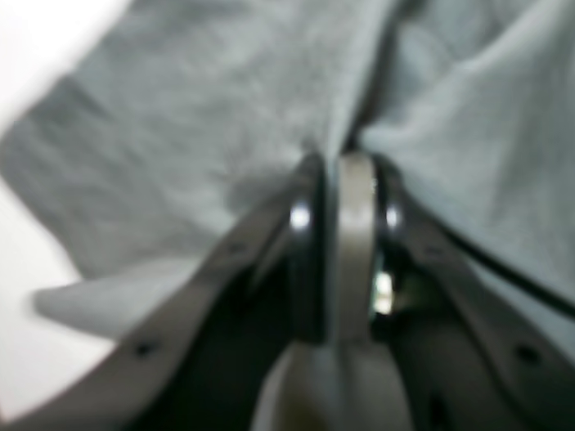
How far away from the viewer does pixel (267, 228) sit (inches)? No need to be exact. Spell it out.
Four inches.
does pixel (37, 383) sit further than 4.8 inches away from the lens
Yep.
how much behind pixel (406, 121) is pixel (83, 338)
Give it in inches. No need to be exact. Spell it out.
Four inches.
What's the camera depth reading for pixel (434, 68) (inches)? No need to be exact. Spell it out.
Five inches.
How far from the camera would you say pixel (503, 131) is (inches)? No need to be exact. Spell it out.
Five inches.
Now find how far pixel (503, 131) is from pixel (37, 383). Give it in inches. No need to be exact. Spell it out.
Ten inches.
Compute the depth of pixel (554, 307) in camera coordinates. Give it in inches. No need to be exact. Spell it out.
Five inches.
